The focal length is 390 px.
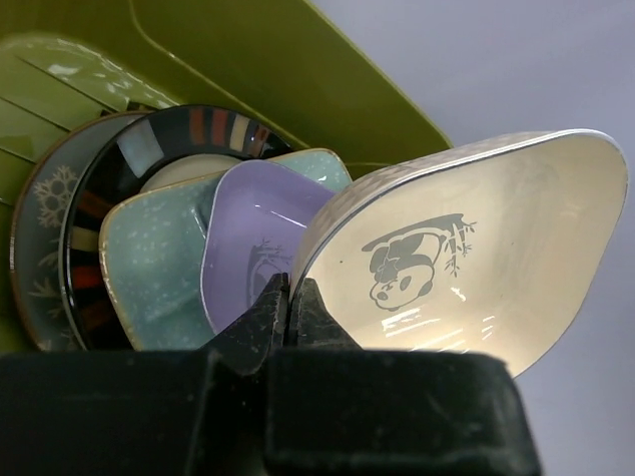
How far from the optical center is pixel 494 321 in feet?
0.697

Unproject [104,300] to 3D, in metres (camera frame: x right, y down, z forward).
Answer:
(-0.115, 0.034, 0.209)

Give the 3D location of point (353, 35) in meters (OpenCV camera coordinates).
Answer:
(0.044, -0.250, 0.486)

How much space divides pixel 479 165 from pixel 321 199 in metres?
0.154

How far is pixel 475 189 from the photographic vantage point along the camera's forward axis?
0.570 feet

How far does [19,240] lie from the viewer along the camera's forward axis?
0.709 feet

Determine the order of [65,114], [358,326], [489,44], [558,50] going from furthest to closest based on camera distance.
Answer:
[489,44] → [558,50] → [65,114] → [358,326]

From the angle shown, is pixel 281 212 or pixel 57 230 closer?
pixel 57 230

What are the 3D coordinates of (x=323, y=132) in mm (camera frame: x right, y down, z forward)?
(5, -95, 357)

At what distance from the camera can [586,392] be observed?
410 mm

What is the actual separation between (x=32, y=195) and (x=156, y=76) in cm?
13.9

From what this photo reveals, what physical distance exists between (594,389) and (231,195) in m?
0.414

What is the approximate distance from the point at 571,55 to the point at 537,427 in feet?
1.301

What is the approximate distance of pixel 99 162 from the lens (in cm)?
21.8

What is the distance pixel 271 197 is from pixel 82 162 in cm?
12.4

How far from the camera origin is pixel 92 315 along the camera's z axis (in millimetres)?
204

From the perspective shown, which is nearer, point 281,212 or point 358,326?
point 358,326

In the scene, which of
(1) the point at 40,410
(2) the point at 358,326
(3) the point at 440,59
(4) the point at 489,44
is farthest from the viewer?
(3) the point at 440,59

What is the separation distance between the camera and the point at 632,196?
34.5 cm

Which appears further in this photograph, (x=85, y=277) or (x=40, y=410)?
(x=85, y=277)

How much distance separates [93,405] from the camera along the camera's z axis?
1.22 inches

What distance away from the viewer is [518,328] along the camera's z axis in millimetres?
208

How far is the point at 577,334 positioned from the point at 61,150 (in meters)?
0.478
